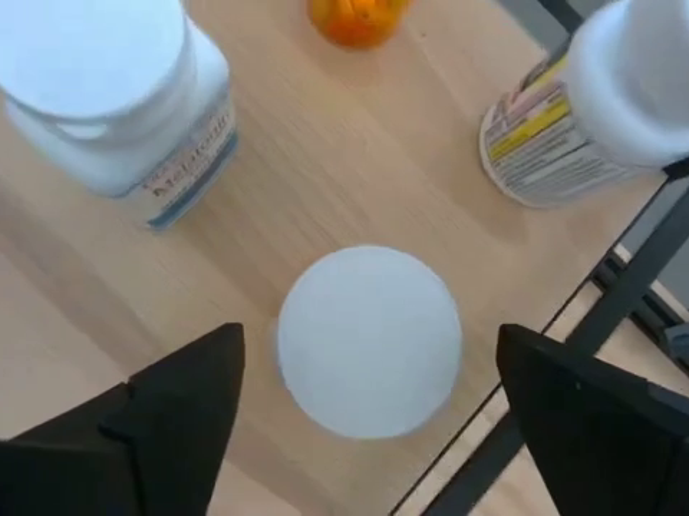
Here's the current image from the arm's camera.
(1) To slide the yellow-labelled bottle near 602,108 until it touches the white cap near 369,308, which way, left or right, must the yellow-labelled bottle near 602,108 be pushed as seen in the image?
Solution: Left
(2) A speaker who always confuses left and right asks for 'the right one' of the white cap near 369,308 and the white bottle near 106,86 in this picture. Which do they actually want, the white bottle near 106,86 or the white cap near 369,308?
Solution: The white bottle
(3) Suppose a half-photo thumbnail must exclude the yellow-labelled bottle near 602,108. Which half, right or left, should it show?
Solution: Left
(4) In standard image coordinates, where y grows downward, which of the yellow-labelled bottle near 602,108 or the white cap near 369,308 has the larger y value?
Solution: The white cap
